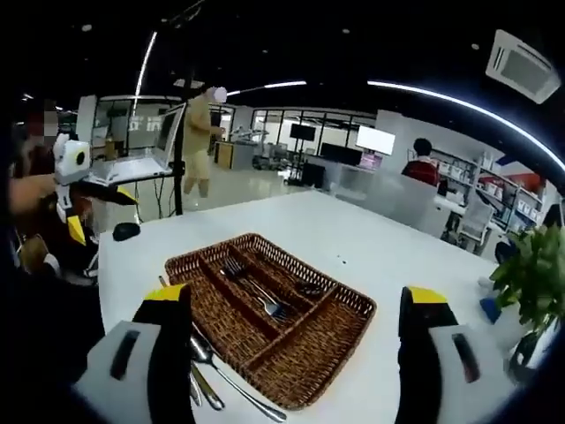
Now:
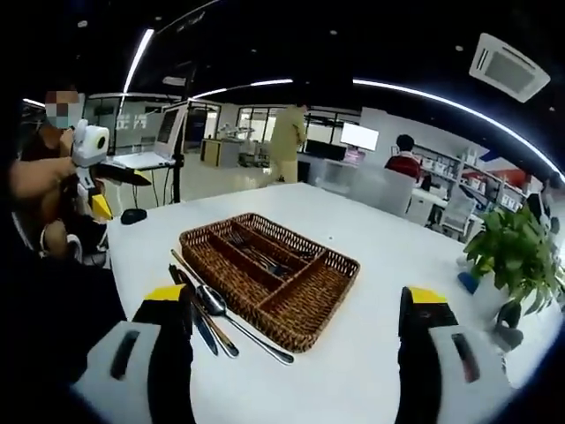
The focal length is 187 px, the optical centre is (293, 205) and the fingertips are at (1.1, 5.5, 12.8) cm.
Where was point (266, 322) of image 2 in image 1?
[256, 381]
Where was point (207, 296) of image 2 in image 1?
[191, 341]
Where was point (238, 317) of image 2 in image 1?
[226, 366]
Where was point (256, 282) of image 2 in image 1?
[250, 324]
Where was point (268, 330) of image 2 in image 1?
[259, 386]
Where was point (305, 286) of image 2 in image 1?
[309, 330]
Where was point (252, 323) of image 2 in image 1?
[241, 376]
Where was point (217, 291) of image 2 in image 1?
[203, 334]
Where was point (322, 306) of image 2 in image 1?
[328, 356]
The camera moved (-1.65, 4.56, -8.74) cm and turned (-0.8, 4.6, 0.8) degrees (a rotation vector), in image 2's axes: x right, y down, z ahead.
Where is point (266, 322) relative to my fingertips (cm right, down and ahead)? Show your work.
In image 1: (256, 381)
Lens distortion: too large to triangulate
Estimated depth ≈ 23.4 cm
Right of the camera ≈ -4.0 cm
Down from the camera ≈ 17.3 cm
From the fingertips = (right, down, depth) - fingertips = (-4.0, 17.3, 23.4) - (1.1, 5.5, 12.8) = (-5.1, 11.8, 10.6) cm
Would closing now pinch that exact spot? no
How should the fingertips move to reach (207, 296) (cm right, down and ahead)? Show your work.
In image 1: (191, 341)
Lens distortion: too large to triangulate
Estimated depth ≈ 26.3 cm
Right of the camera ≈ -14.3 cm
Down from the camera ≈ 15.3 cm
From the fingertips = (right, down, depth) - fingertips = (-14.3, 15.3, 26.3) - (1.1, 5.5, 12.8) = (-15.4, 9.8, 13.5) cm
Would closing now pinch that exact spot? no
